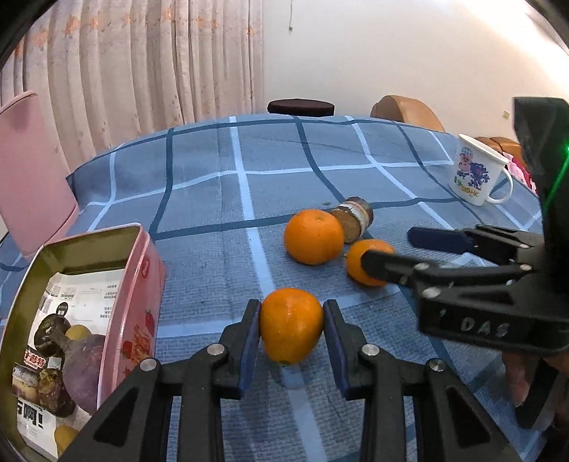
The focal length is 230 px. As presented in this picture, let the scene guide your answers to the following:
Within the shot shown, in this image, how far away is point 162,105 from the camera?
1050 mm

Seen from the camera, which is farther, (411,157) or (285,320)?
(411,157)

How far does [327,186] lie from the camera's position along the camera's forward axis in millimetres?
280

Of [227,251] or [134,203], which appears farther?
[134,203]

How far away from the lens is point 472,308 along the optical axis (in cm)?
6.2

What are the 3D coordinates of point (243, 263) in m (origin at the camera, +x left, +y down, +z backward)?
(0.034, 0.026, -0.182)

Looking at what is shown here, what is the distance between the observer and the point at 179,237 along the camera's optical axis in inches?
8.14

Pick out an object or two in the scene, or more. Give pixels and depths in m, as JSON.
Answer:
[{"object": "pink tin box", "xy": [140, 289], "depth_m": 0.124}, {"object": "blue checked tablecloth", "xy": [214, 170], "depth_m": 0.300}, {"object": "white enamel mug", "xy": [477, 174], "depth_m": 0.249}]

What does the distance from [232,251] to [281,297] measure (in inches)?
3.75

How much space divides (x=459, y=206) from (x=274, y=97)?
250.2 cm

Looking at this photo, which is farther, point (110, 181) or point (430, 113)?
point (430, 113)

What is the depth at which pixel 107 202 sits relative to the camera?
0.269 meters

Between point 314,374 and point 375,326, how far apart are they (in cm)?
5.5

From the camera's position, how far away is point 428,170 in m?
0.345

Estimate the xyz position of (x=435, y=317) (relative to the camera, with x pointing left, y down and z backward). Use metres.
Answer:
(-0.063, 0.035, -0.075)

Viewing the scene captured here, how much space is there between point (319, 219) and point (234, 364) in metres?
0.126

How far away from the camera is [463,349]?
0.115 m

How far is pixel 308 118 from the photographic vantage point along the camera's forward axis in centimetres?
36.2
